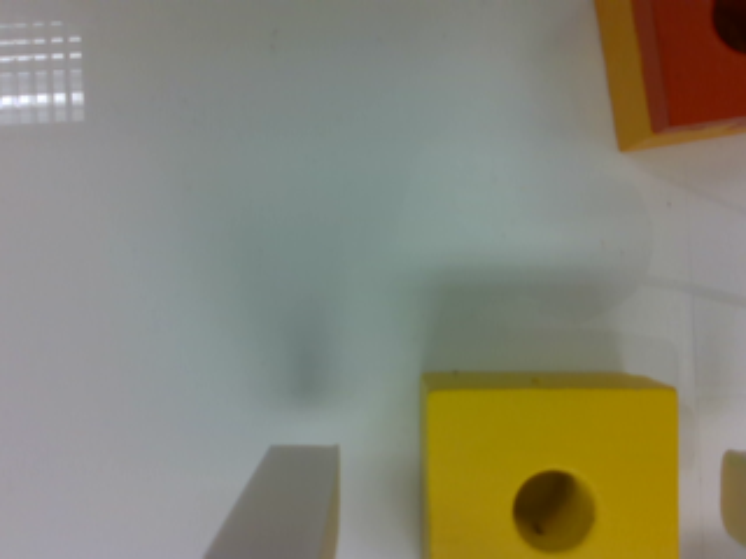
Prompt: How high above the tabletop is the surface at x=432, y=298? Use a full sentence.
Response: The surface at x=432, y=298 is 0.000 m above the tabletop.

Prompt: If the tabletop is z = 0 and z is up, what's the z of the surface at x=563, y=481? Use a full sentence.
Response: Relative to the tabletop, the height of the surface at x=563, y=481 is 0.017 m.

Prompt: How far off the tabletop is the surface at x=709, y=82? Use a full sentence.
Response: Relative to the tabletop, the height of the surface at x=709, y=82 is 0.028 m.

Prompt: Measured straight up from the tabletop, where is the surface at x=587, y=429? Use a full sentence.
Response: Relative to the tabletop, the height of the surface at x=587, y=429 is 0.029 m.

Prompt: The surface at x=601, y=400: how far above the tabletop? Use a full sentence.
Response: Relative to the tabletop, the height of the surface at x=601, y=400 is 0.029 m.

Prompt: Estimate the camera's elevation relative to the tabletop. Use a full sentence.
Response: The camera is 0.171 m above the tabletop.

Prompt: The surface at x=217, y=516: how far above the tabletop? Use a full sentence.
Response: Relative to the tabletop, the height of the surface at x=217, y=516 is 0.000 m.

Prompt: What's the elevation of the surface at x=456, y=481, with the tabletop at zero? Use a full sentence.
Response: The surface at x=456, y=481 is 0.028 m above the tabletop.

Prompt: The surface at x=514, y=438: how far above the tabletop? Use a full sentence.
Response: The surface at x=514, y=438 is 0.028 m above the tabletop.

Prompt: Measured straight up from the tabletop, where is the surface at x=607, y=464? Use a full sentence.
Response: Measured up from the tabletop, the surface at x=607, y=464 is at 0.029 m.

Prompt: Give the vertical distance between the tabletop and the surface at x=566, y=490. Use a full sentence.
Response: Measured up from the tabletop, the surface at x=566, y=490 is at 0.017 m.

